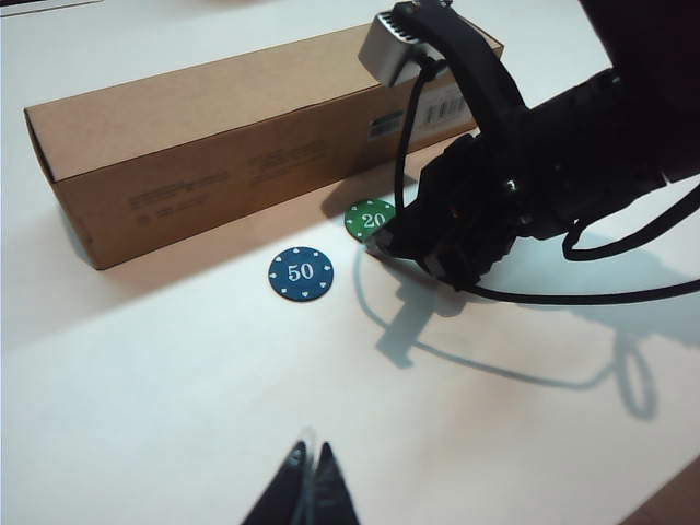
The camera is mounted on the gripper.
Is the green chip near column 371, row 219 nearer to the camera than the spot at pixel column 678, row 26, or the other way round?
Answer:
the spot at pixel column 678, row 26
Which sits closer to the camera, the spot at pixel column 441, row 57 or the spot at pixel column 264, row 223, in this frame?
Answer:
the spot at pixel column 441, row 57
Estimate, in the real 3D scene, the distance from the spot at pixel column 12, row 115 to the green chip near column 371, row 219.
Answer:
approximately 26.5 cm
